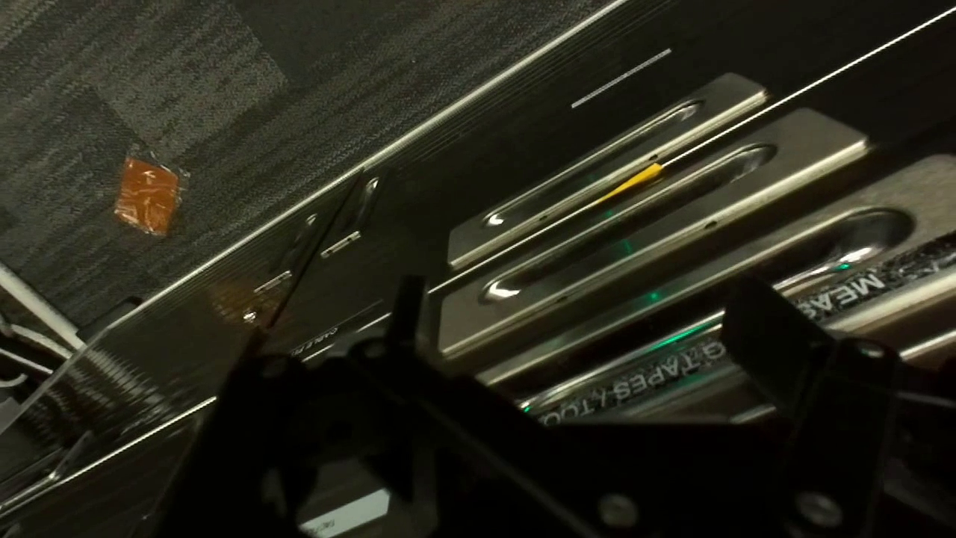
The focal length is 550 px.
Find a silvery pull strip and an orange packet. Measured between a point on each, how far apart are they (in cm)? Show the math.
Silvery pull strip: at (676, 340), depth ≈ 18.3 cm
Orange packet: at (149, 195), depth ≈ 108.8 cm
Difference across the image ≈ 74.3 cm
Depth difference = 108.8 - 18.3 = 90.5 cm
Straight-line distance = sqrt(difference across the image^2 + depth difference^2) = sqrt(74.3^2 + 90.5^2) = 117.1 cm
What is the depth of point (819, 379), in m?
0.098
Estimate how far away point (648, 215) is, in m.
0.264
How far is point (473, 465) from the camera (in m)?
0.083
